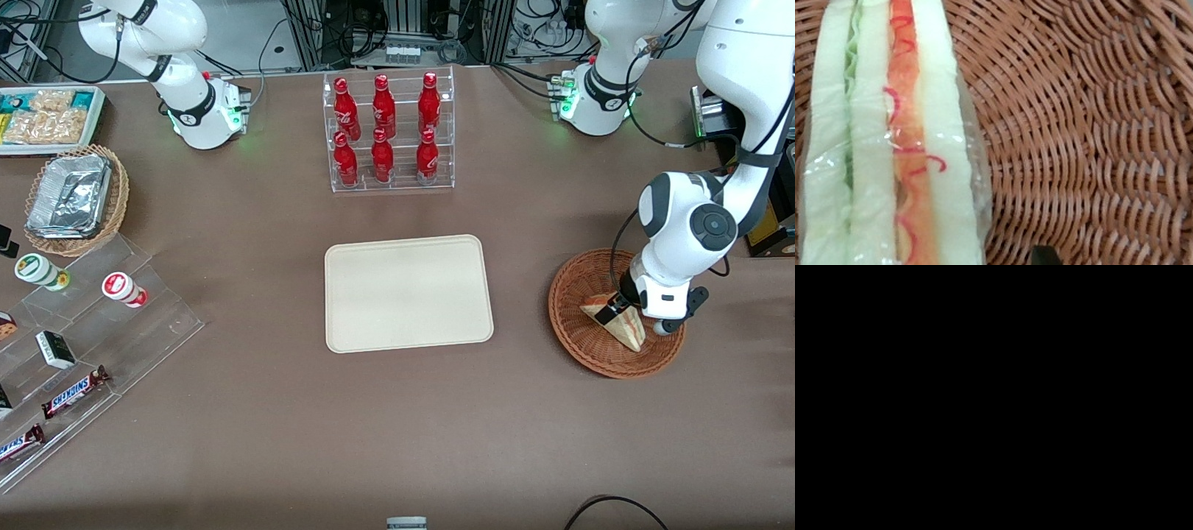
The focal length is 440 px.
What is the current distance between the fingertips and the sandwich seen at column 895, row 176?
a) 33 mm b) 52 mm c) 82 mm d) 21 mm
b
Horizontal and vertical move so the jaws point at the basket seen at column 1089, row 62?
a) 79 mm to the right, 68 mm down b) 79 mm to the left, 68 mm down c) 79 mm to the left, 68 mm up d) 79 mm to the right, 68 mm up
d
